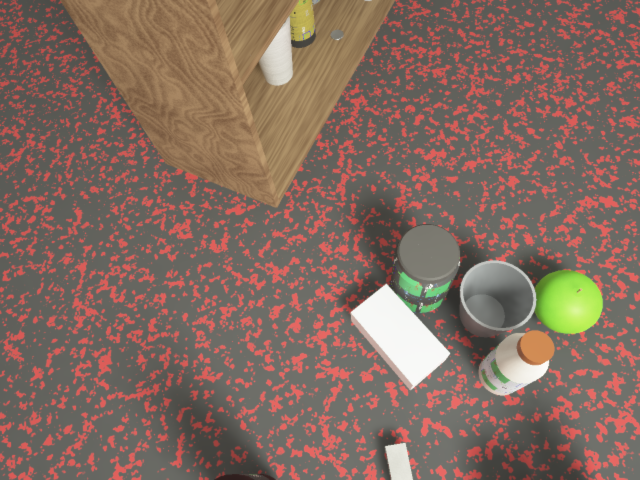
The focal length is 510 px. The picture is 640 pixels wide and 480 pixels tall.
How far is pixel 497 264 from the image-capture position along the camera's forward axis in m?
0.576

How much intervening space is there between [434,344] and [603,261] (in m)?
0.256

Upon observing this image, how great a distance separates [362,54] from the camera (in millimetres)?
813

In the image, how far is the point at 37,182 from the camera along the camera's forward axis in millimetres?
769

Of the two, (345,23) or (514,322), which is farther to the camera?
(345,23)

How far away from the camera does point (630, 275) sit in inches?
25.00

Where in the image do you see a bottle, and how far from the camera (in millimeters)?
(516,362), 486 millimeters

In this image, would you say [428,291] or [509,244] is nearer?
[428,291]

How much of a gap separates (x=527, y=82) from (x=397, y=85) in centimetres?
19.6

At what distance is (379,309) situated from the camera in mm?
602

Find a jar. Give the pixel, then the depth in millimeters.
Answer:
(424,267), 538 millimeters

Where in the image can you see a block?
(399, 336)

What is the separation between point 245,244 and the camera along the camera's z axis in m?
0.697

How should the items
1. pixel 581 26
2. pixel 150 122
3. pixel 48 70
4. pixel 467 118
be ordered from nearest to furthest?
1. pixel 150 122
2. pixel 467 118
3. pixel 581 26
4. pixel 48 70

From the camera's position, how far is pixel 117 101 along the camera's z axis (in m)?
0.823

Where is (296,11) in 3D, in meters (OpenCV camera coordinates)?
(-0.035, -0.343, 0.761)

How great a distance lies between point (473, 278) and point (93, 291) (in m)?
0.495

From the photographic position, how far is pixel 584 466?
0.552 m

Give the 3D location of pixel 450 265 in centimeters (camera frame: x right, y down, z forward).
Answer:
(13.8, 2.7, 53.6)

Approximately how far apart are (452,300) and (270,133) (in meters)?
0.358

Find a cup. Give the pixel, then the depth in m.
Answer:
(495, 298), 0.632 m
